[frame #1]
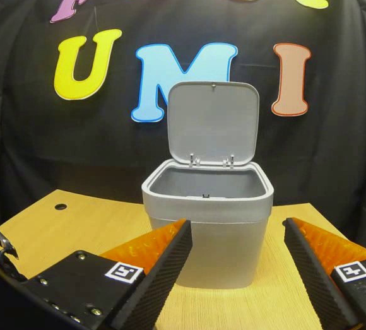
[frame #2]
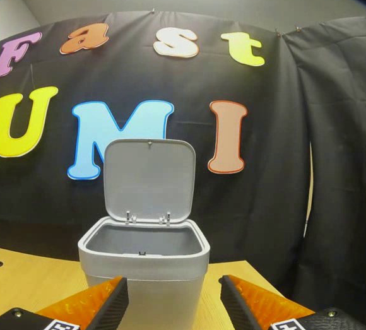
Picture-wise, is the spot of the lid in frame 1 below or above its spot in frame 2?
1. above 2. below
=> 1
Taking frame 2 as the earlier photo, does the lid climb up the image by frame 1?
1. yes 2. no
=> 1
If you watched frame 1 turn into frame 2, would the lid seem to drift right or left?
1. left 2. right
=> 1
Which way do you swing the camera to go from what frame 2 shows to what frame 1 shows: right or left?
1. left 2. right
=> 1
